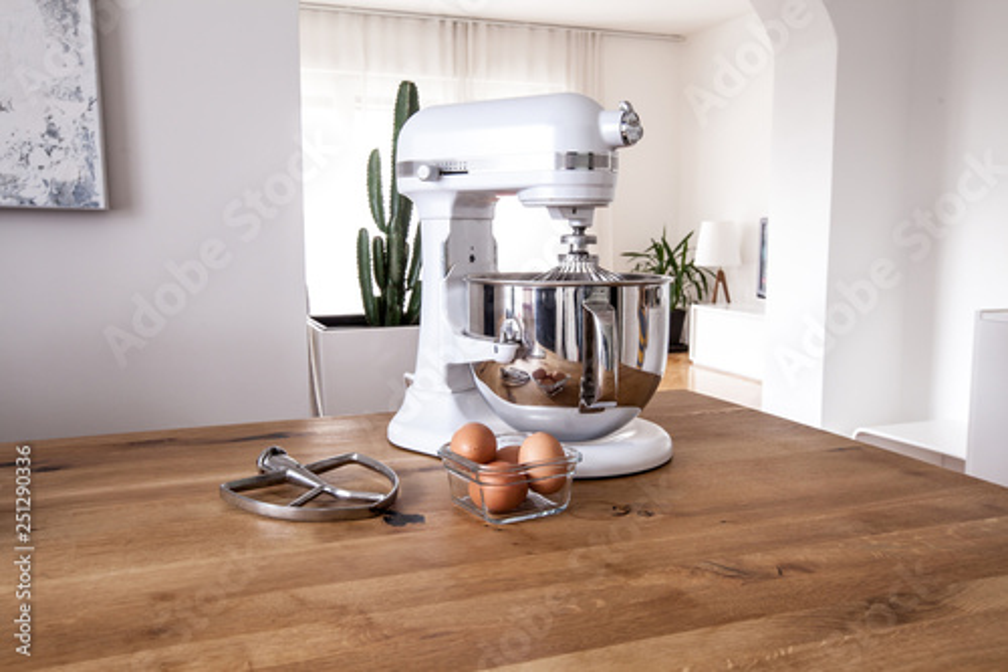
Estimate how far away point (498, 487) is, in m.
0.71
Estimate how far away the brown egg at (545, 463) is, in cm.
72.5
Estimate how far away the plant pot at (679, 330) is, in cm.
613.1
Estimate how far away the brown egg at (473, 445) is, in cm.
74.9
